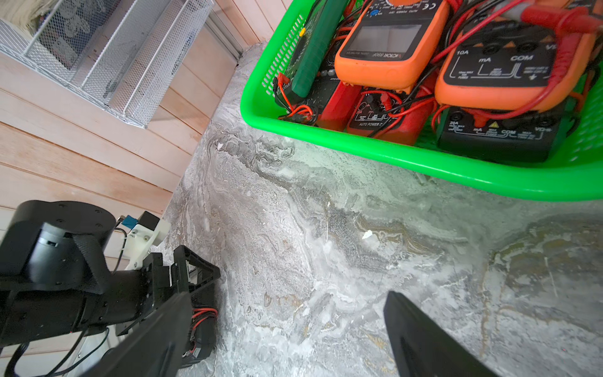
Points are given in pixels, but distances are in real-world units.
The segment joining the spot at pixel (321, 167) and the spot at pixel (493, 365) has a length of 25 cm.
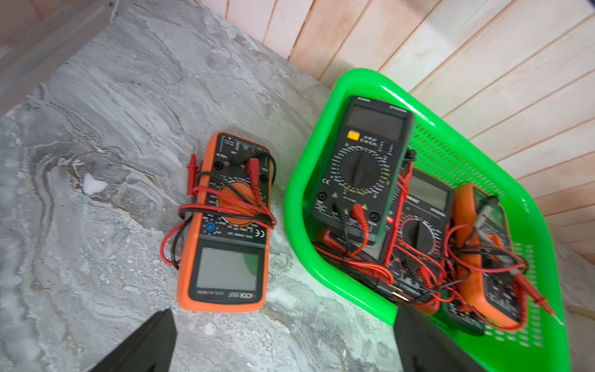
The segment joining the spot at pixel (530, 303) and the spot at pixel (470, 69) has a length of 30 cm.
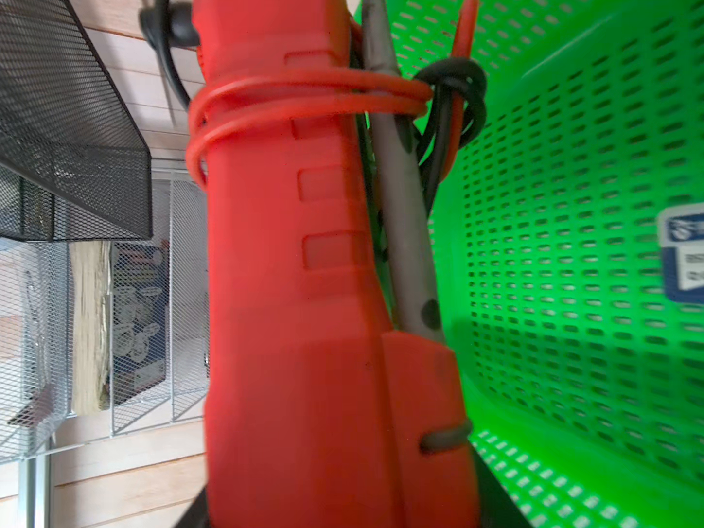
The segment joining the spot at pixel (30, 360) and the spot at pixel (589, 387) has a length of 54 cm.
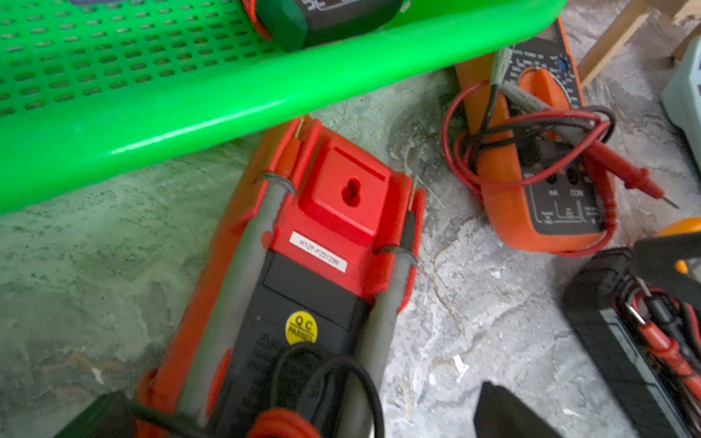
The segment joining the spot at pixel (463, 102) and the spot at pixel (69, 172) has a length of 25 cm.
